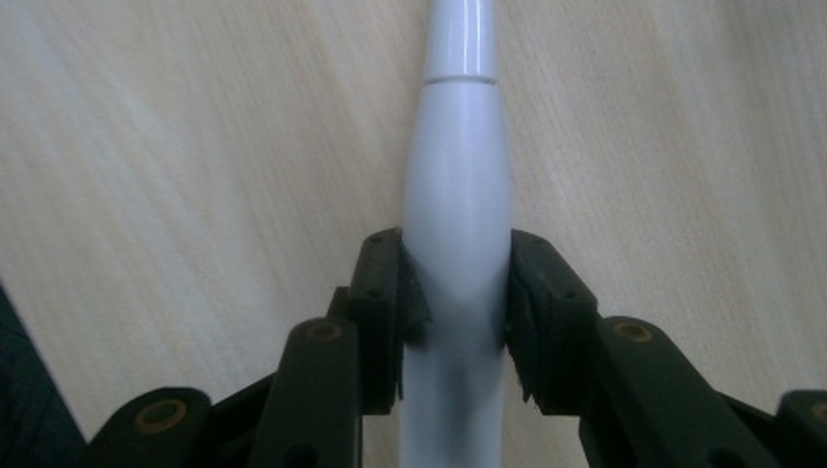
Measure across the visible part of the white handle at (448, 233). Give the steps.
Real size ≈ 2.2 cm
Opposite edges: (402, 233), (509, 234)
Apparent size = √((509 - 402)² + (234 - 233)²) = 107 px
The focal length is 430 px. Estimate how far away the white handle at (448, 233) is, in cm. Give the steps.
Distance = focal length × real size / apparent size = 430 × 2.2 / 107 = 8.8 cm
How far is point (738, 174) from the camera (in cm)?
11.5
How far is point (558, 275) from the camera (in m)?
0.078
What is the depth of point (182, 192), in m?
0.114
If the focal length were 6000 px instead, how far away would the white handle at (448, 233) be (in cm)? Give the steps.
Distance = focal length × real size / apparent size = 6000 × 2.2 / 107 = 123.4 cm
